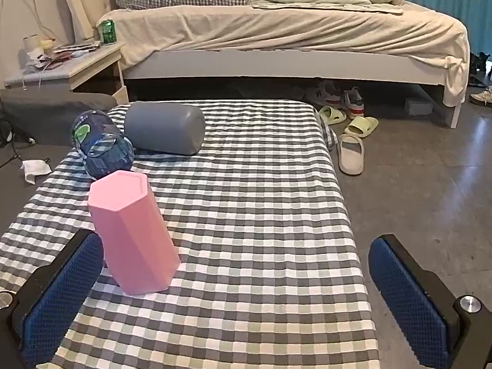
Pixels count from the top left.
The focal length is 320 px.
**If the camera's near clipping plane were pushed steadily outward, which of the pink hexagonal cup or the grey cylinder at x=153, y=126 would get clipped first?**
the pink hexagonal cup

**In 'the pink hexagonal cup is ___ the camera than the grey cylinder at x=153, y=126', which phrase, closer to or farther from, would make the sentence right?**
closer to

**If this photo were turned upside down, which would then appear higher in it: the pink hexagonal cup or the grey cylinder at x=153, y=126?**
the pink hexagonal cup

